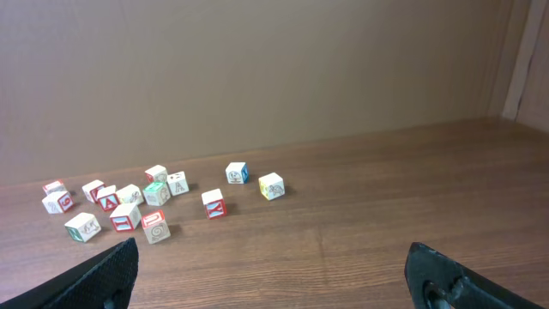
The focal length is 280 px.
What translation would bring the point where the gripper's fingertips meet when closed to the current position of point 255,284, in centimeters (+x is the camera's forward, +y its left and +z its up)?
(21.5, 1.8, -11.1)

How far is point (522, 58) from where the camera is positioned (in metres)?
0.571

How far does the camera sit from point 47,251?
41.2 centimetres

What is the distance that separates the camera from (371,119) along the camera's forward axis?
2.071ft

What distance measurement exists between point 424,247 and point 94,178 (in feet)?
2.310

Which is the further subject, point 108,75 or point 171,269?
point 108,75

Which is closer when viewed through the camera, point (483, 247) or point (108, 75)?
point (483, 247)

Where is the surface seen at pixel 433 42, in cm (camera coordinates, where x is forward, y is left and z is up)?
(56.3, -33.0, 22.7)

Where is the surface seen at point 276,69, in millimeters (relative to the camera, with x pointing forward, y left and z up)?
(571, -10, 174)

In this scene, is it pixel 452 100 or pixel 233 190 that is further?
pixel 452 100

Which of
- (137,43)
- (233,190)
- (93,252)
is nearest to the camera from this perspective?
(93,252)

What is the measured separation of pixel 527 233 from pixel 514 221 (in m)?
0.021

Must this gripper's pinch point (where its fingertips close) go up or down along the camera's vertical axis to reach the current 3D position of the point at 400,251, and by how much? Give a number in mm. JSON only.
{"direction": "down", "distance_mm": 79}

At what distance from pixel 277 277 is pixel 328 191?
181mm

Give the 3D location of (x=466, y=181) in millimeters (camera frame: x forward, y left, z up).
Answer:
(427, -301, -43)

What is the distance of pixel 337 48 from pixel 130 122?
467 mm

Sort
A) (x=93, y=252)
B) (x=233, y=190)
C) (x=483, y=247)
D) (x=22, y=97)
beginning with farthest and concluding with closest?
1. (x=22, y=97)
2. (x=233, y=190)
3. (x=93, y=252)
4. (x=483, y=247)

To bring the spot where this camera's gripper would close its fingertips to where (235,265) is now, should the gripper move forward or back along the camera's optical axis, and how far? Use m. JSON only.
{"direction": "forward", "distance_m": 0.244}

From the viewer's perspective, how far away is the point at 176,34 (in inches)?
21.01

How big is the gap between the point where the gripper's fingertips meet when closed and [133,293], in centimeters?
30.3

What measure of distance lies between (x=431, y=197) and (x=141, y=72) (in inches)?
22.40

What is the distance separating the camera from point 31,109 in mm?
584

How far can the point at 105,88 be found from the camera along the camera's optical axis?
0.574 metres

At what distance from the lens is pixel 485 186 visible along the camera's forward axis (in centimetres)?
41.0

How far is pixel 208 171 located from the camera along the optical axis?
580 millimetres

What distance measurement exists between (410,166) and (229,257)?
0.348m

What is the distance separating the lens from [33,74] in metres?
0.554
